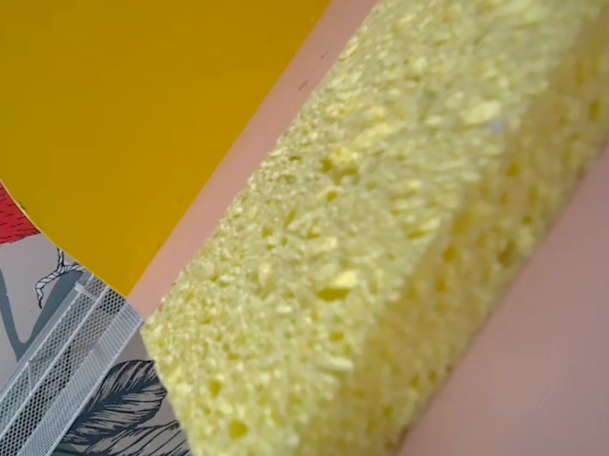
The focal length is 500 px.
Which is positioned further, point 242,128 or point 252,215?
point 242,128

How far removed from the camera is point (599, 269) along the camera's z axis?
0.233ft

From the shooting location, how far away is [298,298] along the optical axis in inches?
3.45

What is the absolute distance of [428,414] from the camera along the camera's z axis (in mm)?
80

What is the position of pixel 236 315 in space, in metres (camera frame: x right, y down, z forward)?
(-0.014, 0.016, 0.098)

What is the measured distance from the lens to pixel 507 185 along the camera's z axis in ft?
0.254

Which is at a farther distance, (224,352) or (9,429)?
(9,429)

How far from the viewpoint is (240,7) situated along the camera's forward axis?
0.229m

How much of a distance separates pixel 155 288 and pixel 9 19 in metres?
0.115

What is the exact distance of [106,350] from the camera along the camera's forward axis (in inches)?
19.17

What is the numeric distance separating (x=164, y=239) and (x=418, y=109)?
149mm

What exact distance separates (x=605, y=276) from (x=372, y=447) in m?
0.038

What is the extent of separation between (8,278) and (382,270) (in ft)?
1.851

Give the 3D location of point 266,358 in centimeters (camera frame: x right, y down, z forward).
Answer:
(-0.7, 2.1, 8.5)

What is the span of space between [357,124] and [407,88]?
0.46 inches

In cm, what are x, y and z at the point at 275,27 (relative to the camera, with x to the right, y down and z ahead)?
(-1.6, -8.9, 23.9)

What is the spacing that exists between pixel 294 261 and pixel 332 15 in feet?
0.568

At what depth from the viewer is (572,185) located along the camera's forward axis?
0.267 feet

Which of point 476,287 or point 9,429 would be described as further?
point 9,429

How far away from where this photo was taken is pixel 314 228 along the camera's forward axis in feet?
0.318

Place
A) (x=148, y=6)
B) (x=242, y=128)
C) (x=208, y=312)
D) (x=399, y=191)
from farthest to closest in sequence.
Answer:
(x=242, y=128), (x=148, y=6), (x=208, y=312), (x=399, y=191)

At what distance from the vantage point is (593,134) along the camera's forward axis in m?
0.081

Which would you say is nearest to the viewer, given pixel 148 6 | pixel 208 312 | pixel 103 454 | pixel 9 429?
pixel 208 312
